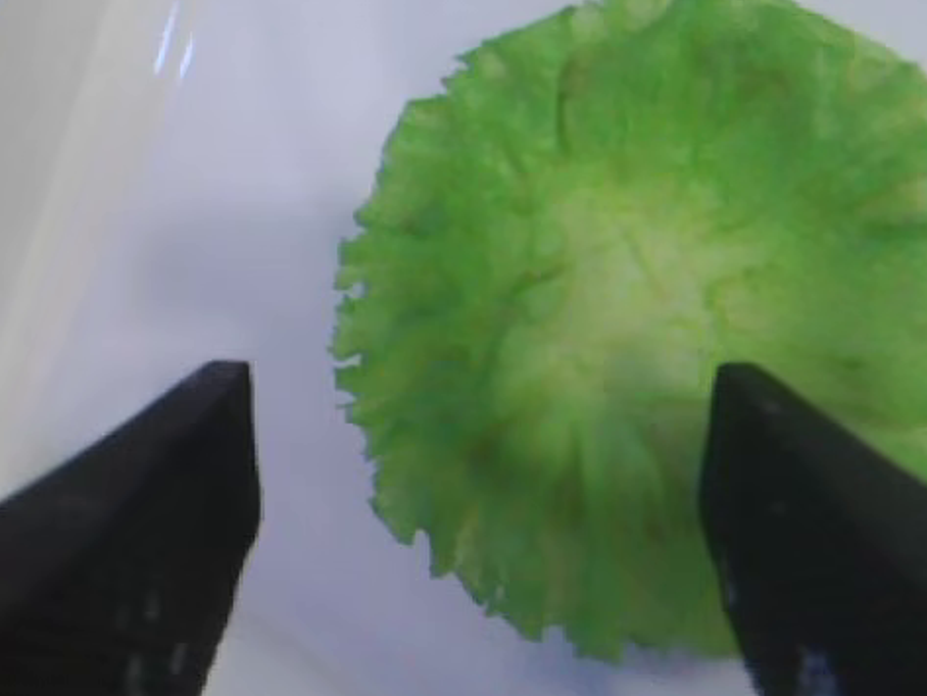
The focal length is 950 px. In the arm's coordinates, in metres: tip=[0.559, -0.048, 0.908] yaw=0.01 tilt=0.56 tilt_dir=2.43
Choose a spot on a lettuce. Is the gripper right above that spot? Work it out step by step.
Lettuce: at (675, 287)
Spot straight below the gripper: (599, 375)
Error right in the image ≈ 0.013 m
Error up in the image ≈ 0.016 m
Image right, in the arm's axes = (cos(yaw), sin(yaw)) = (cos(0.01), sin(0.01)) = (1.000, 0.010)
Image up, in the arm's axes = (-sin(yaw), cos(yaw)) = (-0.010, 1.000)
Move = error right × image right + error up × image up = 0.013 × (1.000, 0.010) + 0.016 × (-0.010, 1.000) = (0.013, 0.016) m
Target = tip + move = (0.559, -0.048) + (0.013, 0.016) = (0.572, -0.032) m
Distance to move = √(0.013² + 0.016²) = 0.021 m
Lined up (within 0.02 m)? 0.021 ≥ 0.02, so no
